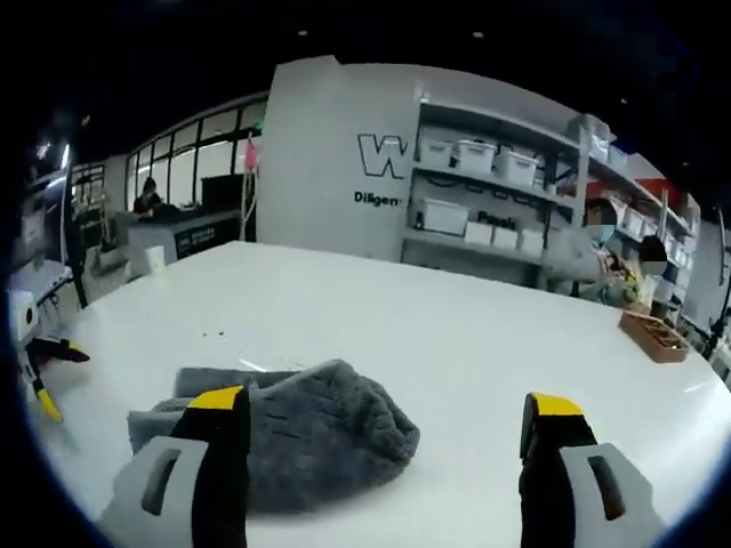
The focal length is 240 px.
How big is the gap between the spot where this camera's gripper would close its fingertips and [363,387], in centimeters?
9.0

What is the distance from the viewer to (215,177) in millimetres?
2565

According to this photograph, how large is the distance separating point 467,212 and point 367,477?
7.305ft

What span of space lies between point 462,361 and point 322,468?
29.3 cm

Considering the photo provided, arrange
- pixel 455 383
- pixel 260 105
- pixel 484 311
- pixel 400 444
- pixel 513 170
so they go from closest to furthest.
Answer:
pixel 400 444 < pixel 455 383 < pixel 484 311 < pixel 513 170 < pixel 260 105

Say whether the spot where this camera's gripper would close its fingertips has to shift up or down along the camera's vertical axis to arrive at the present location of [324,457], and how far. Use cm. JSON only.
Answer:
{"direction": "down", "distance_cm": 7.8}

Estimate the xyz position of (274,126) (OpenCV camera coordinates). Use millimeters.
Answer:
(-1128, -1717, 2024)

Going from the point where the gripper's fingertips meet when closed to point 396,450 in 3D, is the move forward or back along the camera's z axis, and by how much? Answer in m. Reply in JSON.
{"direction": "forward", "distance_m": 0.032}

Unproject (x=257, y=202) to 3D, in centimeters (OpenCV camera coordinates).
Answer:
(-133.7, -90.2, 231.6)

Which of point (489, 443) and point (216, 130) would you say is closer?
point (489, 443)

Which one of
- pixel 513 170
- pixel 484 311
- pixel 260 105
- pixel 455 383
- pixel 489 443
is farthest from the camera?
pixel 260 105

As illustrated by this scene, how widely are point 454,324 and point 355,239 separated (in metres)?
2.134

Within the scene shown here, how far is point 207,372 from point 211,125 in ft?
14.219

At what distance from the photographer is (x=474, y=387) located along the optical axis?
0.312 metres

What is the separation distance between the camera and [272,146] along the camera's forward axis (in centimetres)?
211.1

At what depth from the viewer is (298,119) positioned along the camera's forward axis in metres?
2.028

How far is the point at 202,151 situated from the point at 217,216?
2.015 meters

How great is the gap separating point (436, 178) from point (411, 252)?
0.766 metres

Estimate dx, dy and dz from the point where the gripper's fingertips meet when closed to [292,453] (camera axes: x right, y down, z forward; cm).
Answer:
(-7.8, 7.6, 1.7)

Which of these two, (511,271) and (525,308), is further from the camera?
(511,271)

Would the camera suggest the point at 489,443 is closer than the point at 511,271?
Yes

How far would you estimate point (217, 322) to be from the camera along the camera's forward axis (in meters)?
0.379

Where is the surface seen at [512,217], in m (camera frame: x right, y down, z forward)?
(1.373, -0.689, 2.148)

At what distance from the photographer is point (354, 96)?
194.9 centimetres

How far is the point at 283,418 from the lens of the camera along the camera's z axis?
6.55 inches

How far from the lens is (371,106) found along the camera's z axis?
1991 millimetres

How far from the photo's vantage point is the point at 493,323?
505mm
